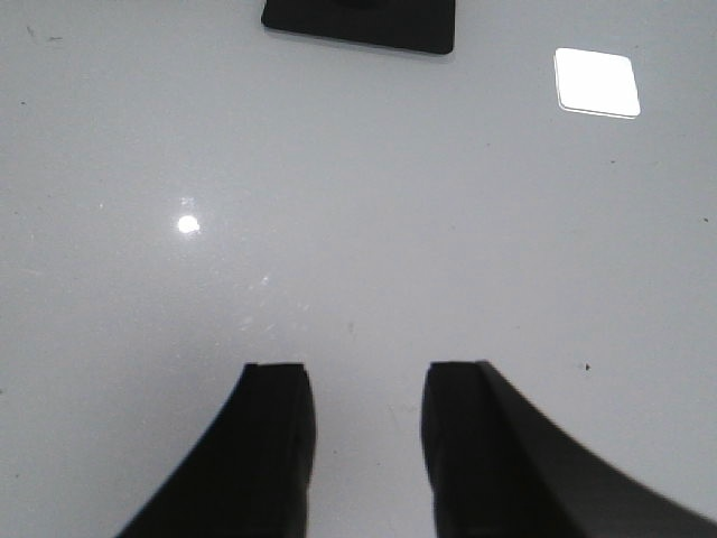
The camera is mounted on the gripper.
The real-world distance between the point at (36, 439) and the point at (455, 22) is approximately 17.6 in.
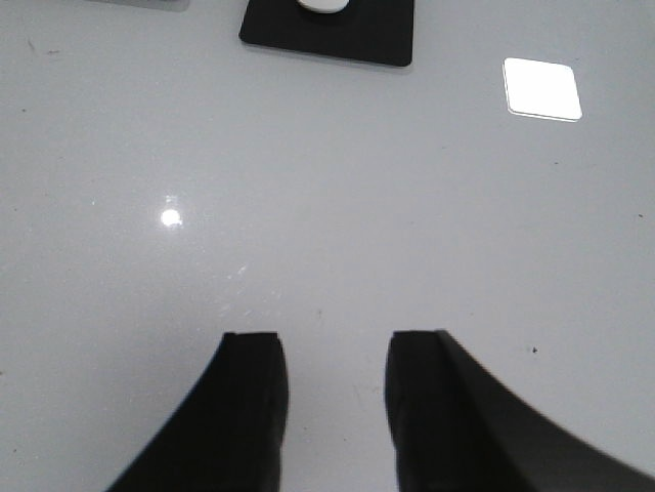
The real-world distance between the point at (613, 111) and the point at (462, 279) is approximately 9.8 in.
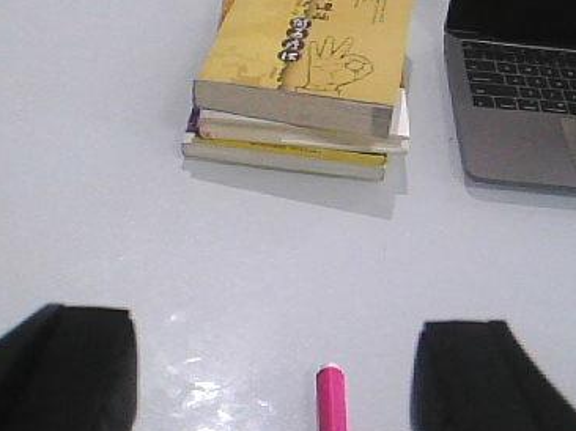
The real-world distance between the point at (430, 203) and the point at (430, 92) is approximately 5.8 in.
